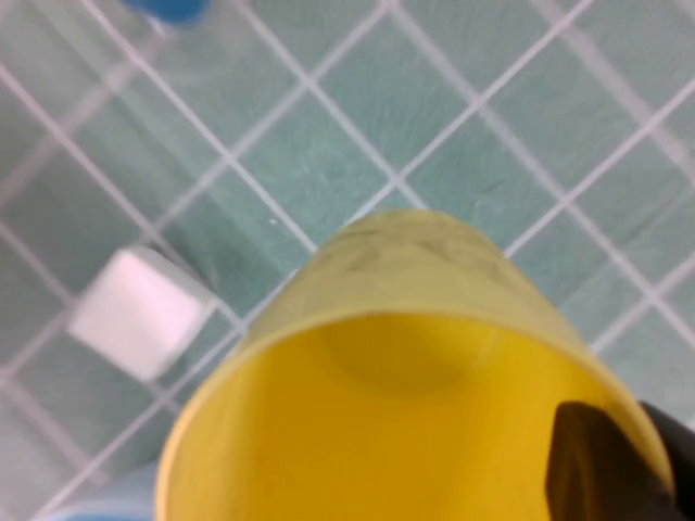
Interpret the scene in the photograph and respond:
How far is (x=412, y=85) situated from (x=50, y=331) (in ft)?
0.62

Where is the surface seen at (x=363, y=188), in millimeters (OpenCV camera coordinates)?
(10, -36, 286)

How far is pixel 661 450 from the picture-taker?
0.09 metres

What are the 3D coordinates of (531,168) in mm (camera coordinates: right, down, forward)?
(83, -44, 286)

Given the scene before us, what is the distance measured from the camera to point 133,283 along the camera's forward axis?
250 mm

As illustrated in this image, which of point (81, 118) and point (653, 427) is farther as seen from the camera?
point (81, 118)

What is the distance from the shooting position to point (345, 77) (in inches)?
11.14

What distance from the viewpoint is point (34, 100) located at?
0.28 meters

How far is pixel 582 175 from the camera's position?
0.29 metres

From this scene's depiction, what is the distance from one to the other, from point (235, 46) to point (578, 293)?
0.601ft

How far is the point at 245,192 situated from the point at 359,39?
0.268 ft

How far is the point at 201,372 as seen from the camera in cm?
28.9

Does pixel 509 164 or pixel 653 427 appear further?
pixel 509 164

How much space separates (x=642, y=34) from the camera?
0.28 meters

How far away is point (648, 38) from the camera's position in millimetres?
283

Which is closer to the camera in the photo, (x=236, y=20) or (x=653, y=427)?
(x=653, y=427)

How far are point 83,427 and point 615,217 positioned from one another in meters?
0.25

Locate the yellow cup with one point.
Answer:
(413,391)
